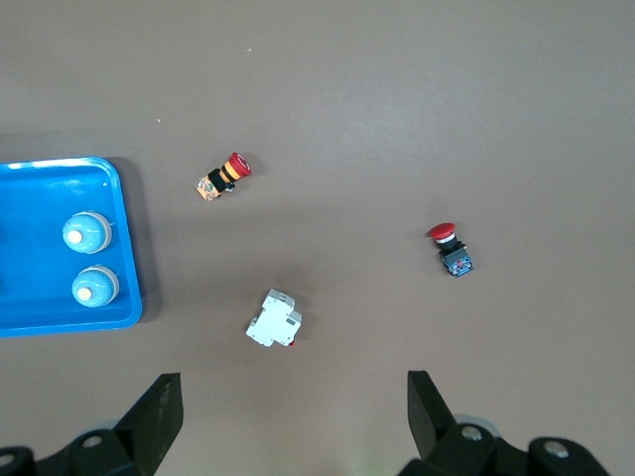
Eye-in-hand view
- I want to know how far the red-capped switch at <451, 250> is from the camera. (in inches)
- It's about 22.6 in away.
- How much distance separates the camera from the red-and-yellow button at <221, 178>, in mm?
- I'd say 553 mm.
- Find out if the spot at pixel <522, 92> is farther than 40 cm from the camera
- Yes
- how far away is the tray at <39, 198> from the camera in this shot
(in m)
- I'd estimate 0.588 m.
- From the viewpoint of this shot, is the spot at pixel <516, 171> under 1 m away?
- Yes
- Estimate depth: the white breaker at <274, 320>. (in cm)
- Maybe 58.7 cm.
